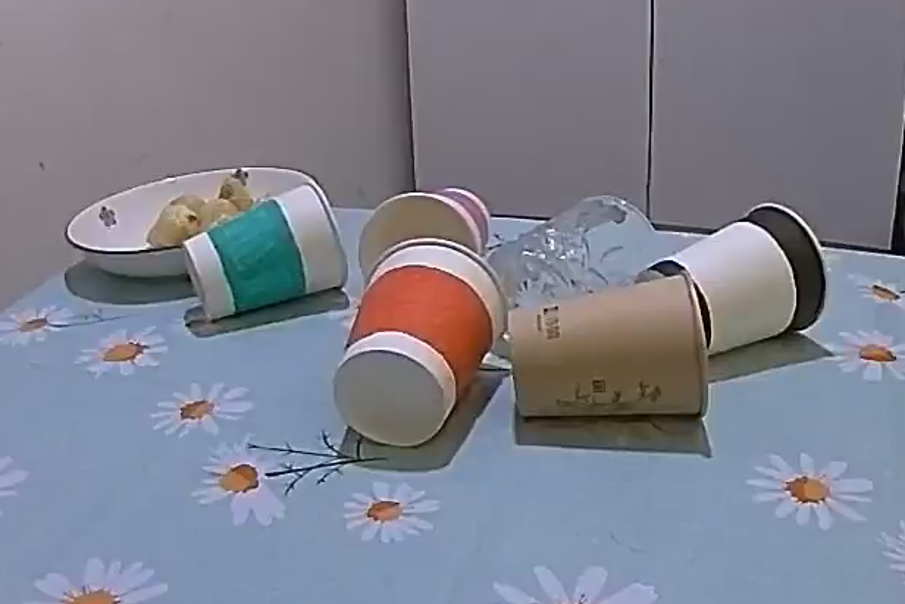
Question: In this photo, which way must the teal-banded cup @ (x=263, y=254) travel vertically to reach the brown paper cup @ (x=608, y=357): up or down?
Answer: down

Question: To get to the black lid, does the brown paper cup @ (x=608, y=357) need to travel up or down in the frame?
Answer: up

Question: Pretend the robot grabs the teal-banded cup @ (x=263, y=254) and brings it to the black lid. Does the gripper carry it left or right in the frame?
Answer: right

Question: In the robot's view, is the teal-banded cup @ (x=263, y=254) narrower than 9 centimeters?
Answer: yes

